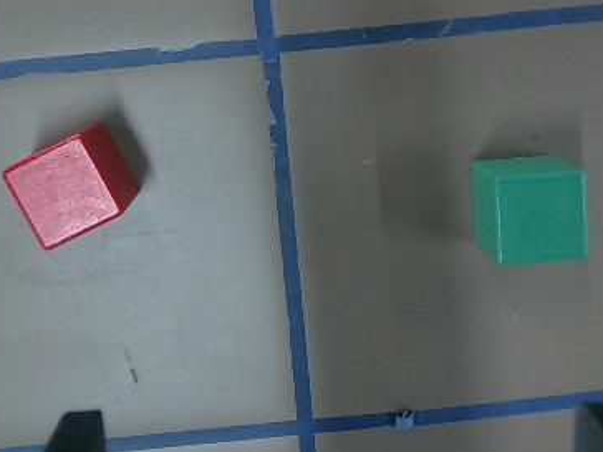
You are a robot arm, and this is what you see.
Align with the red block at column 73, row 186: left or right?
For the red block at column 73, row 186, it's left.
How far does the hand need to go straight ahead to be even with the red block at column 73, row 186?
About 24.0 cm.
